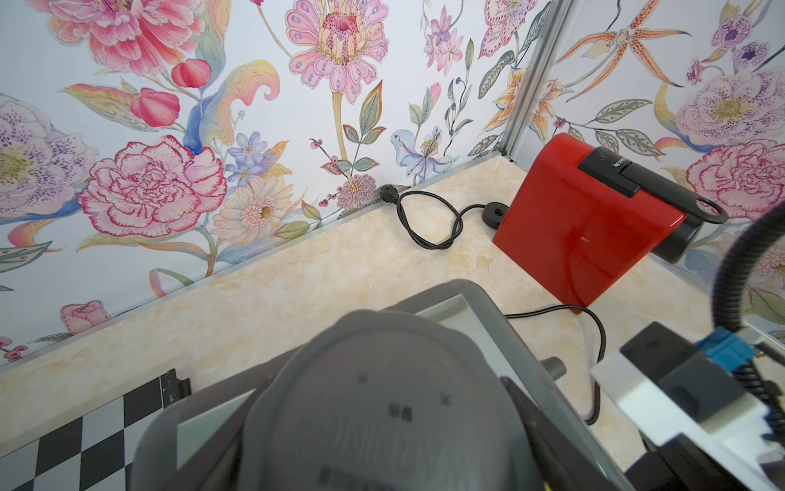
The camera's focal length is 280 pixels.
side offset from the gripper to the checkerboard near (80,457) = Left: 0.308 m.
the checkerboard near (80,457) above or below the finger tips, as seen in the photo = Below.
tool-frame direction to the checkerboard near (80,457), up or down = Down.
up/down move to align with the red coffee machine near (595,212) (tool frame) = Down: 0.049 m.
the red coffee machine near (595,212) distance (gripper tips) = 0.401 m.
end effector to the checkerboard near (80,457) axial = 0.091 m.
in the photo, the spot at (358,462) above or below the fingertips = Below.
